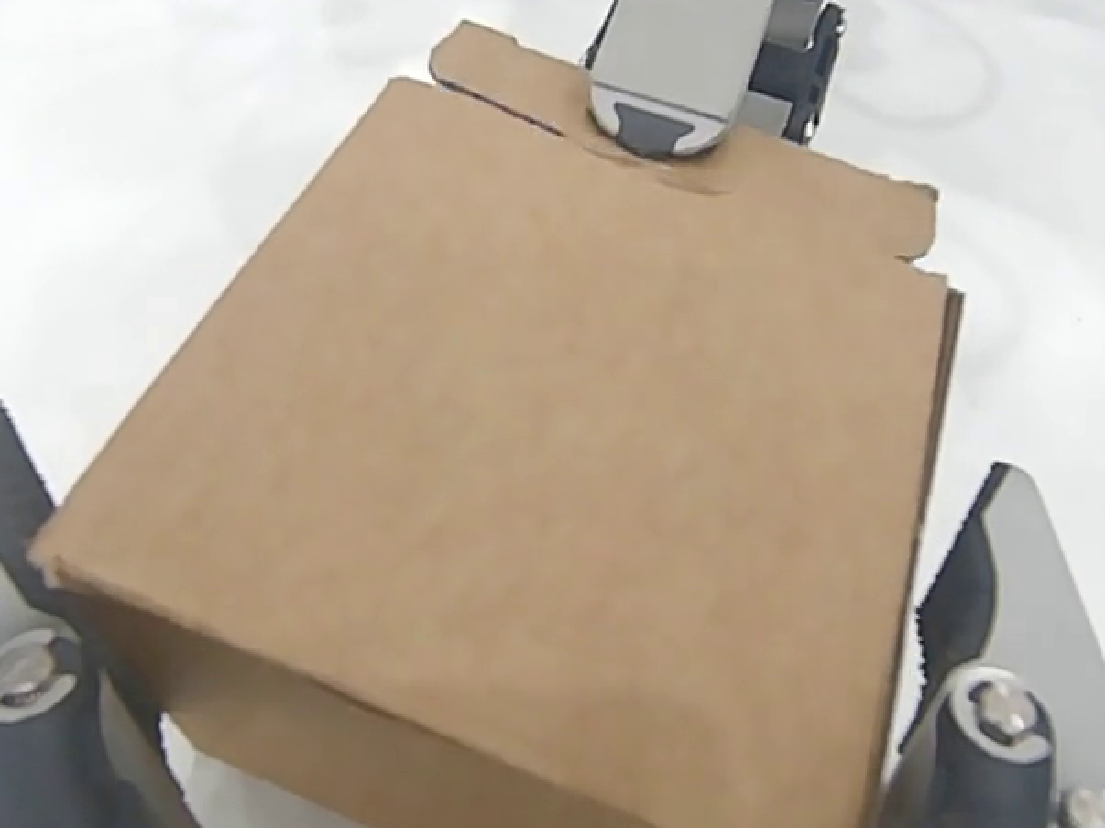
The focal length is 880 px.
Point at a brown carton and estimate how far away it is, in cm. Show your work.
Position in the image: (552, 420)
Opposite edges: (192, 334), (907, 614)
Size in the image = √((907 - 192)² + (614 - 334)²) = 768 px
Real size ≈ 8.6 cm
Depth = focal length · real size / size in the image = 880 · 8.6 / 768 = 9.9 cm
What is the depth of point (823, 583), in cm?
9.3
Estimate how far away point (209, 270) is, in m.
0.203
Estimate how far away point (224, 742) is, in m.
0.118
